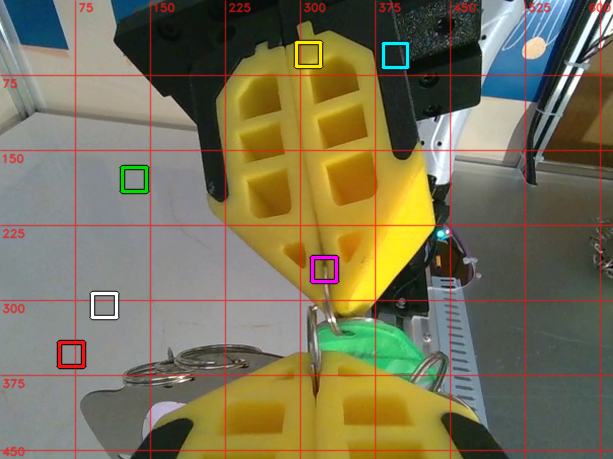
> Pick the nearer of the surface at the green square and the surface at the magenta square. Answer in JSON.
{"result": "surface at the magenta square"}
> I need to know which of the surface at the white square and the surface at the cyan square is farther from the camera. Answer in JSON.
{"result": "surface at the white square"}
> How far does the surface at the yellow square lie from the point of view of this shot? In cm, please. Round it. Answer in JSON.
{"result_cm": 9}
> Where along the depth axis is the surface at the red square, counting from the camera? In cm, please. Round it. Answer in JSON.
{"result_cm": 43}
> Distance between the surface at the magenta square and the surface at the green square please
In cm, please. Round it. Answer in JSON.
{"result_cm": 66}
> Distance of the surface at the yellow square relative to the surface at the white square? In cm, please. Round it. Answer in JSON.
{"result_cm": 48}
